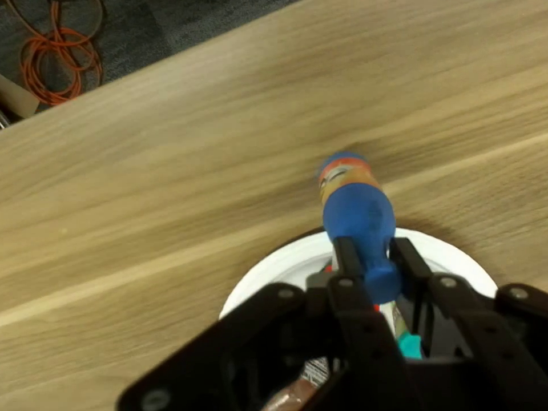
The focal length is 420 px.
Operator: Measure how far the blue bottle @ (x=360, y=212) and the spot at (x=528, y=311) are from each other.
Robot: Around 7.9 cm.
Operator: In this photo, does the blue bottle @ (x=360, y=212) lie less than 8.2 cm from the point the shot was taken from?
Robot: no
Operator: Tell me the distance between the spot at (x=364, y=100) and the spot at (x=230, y=194).
Robot: I get 10.6 cm.
